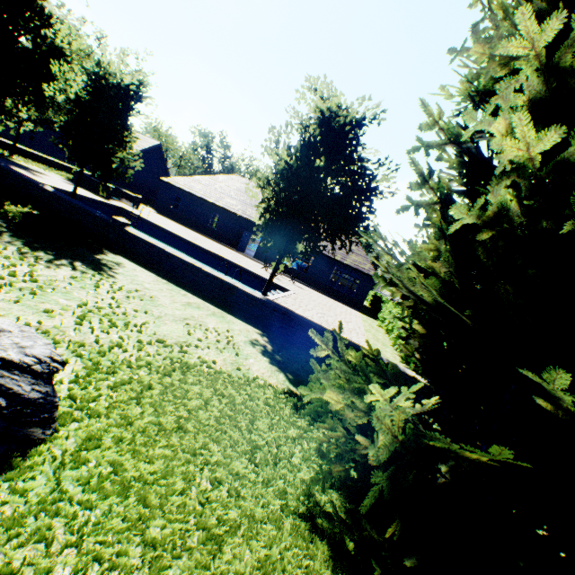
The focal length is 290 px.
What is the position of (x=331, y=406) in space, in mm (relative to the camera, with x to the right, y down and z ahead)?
(428, 1169, 2824)

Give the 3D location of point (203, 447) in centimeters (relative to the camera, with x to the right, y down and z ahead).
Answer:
(-98, 187, 335)

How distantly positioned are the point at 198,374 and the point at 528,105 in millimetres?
5244

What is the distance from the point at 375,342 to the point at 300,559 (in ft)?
43.0

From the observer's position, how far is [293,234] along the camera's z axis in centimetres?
956

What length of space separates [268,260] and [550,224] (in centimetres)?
2749

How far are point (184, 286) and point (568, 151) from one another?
30.0 ft

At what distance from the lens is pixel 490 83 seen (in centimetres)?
352

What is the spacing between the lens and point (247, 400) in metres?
4.67

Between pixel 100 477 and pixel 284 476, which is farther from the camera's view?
pixel 284 476

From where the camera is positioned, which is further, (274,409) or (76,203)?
(76,203)

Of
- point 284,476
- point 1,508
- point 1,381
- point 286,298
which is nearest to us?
point 1,508

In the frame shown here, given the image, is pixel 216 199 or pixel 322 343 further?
pixel 216 199

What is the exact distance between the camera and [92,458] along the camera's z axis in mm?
2648

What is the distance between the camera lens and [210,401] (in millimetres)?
4195

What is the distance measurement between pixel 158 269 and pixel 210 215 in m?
22.6

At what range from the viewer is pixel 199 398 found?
4.19 metres

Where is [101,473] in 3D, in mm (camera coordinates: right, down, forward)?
(-1665, 1665, 2568)

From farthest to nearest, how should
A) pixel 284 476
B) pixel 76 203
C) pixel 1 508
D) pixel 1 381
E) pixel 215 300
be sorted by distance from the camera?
pixel 76 203
pixel 215 300
pixel 284 476
pixel 1 381
pixel 1 508

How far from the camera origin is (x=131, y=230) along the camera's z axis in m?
9.91

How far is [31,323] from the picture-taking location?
409 centimetres

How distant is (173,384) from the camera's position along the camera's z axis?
414cm

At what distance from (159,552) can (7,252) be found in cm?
682
